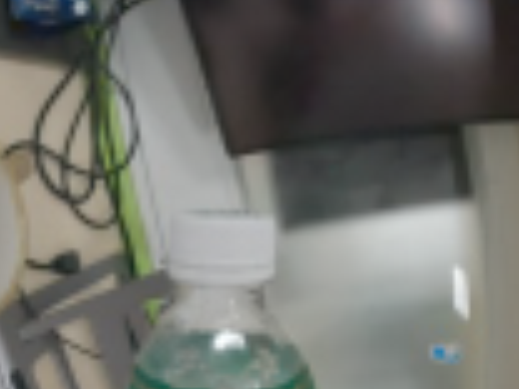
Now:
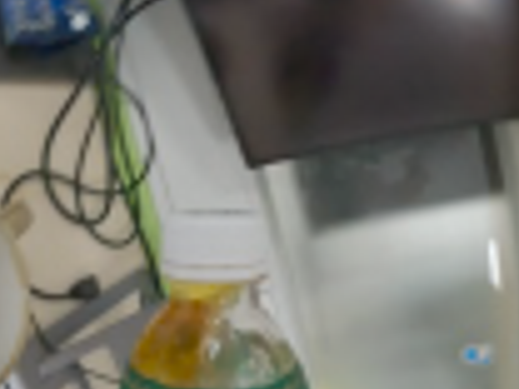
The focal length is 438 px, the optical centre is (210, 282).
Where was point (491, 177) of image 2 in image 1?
[460, 181]
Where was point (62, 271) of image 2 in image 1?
[46, 242]
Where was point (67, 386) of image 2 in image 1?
[45, 353]
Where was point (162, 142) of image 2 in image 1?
[146, 131]
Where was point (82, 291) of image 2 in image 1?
[63, 265]
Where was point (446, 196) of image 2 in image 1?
[417, 196]
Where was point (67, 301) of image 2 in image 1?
[49, 272]
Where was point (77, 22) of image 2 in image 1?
[78, 7]
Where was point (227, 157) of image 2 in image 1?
[208, 146]
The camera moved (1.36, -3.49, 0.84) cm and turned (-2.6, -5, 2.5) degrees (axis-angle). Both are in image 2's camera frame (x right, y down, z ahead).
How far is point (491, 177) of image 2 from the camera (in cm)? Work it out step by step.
Match in image 1: (460, 181)
Lens distortion: too large to triangulate
Estimated depth ≈ 37.3 cm
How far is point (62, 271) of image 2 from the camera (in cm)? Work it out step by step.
Match in image 1: (46, 242)
Lens distortion: too large to triangulate
Estimated depth ≈ 35.4 cm
